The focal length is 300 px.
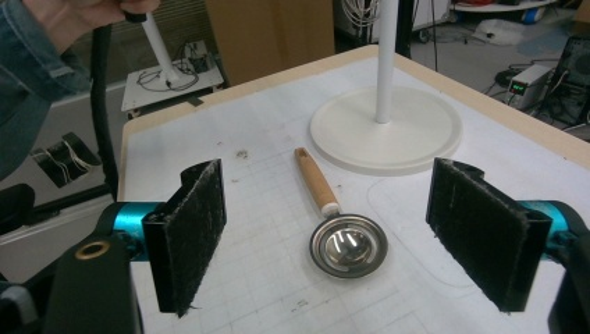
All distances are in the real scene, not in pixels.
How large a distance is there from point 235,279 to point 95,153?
188.3 centimetres

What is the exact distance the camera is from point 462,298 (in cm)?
24.7

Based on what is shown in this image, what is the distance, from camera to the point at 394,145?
1.277 ft

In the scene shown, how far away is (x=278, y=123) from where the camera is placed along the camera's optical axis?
49.0cm

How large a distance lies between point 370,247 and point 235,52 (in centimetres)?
181.9

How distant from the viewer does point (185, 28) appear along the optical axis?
94.69 inches

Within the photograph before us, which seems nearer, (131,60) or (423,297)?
(423,297)

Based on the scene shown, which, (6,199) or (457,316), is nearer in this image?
(457,316)

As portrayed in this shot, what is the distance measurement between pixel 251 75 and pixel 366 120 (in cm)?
168.8

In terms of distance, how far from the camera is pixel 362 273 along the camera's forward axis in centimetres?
26.1

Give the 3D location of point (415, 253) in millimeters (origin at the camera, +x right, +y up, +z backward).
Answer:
(113, -82, -283)

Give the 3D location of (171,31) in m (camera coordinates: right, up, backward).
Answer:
(-0.975, 1.069, -2.378)

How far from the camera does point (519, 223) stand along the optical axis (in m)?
0.063

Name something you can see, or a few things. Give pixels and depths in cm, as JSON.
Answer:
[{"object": "spoon", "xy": [345, 245], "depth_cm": 28.9}]

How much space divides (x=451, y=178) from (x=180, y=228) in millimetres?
76

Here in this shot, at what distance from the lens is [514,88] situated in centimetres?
142.8

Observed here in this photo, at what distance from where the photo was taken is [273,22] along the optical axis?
1834mm

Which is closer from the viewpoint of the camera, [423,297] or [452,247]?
[452,247]
